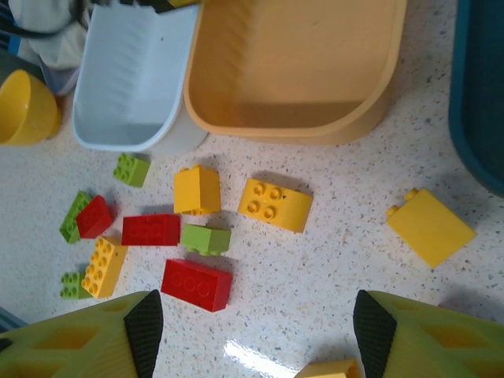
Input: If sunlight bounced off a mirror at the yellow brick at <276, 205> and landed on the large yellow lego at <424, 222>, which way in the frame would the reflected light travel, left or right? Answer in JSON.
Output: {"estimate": "right"}
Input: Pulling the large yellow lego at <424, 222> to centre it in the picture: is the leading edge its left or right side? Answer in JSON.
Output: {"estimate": "left"}
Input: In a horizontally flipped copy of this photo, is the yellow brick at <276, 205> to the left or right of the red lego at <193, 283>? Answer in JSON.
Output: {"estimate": "left"}
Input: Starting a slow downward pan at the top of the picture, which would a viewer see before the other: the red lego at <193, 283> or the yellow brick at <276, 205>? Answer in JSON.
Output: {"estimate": "the yellow brick"}
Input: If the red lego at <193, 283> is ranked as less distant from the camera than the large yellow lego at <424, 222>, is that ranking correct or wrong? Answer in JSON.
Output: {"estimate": "wrong"}
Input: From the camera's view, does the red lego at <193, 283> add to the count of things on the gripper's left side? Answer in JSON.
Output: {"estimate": "yes"}
